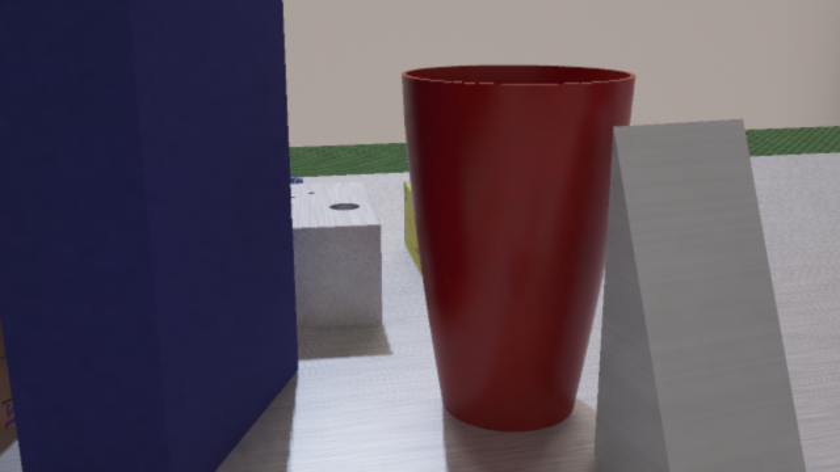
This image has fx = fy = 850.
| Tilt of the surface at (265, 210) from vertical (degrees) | 0° |
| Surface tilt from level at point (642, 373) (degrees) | 90° |
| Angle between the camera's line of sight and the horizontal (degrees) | 16° |
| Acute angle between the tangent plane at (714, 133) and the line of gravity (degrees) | 23° |
